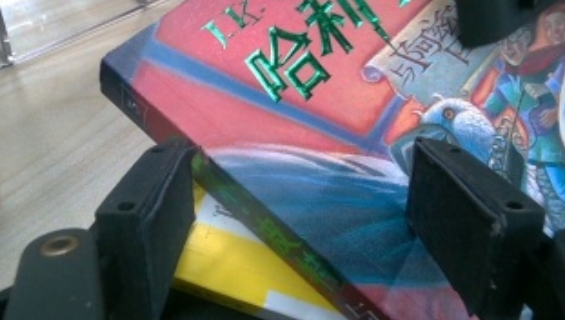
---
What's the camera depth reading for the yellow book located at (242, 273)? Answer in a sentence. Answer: The yellow book located at (242, 273) sits about 11.5 centimeters away.
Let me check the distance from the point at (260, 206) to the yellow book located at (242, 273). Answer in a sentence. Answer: They're about 3.2 centimeters apart.
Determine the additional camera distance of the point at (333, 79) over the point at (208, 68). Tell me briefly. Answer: By about 2.5 centimeters.
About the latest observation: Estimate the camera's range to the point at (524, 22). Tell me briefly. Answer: Depth: 13.2 centimeters.
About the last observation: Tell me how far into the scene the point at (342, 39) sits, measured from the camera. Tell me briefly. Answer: About 13.3 centimeters.
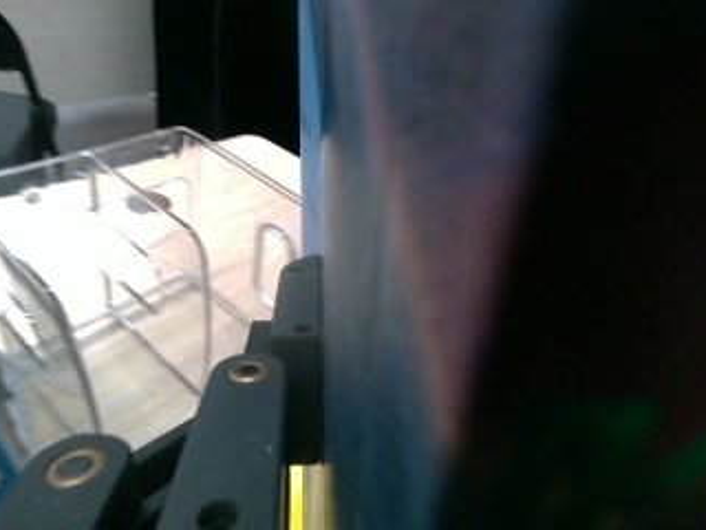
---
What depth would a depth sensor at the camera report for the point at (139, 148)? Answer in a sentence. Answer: It's roughly 33.6 centimeters from the lens.
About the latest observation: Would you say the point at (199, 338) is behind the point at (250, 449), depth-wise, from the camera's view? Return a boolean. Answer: True
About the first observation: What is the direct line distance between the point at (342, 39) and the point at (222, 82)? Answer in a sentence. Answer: That's roughly 5.3 centimeters.
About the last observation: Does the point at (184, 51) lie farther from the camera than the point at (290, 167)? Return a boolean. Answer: True
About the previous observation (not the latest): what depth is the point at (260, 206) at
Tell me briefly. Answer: Maybe 9.3 centimeters.
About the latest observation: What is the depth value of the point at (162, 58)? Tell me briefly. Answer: Maybe 153.1 centimeters.
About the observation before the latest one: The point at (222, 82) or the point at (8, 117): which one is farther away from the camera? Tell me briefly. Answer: The point at (8, 117), by depth.
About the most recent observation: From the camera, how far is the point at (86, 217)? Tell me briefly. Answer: Somewhere near 33.0 centimeters.
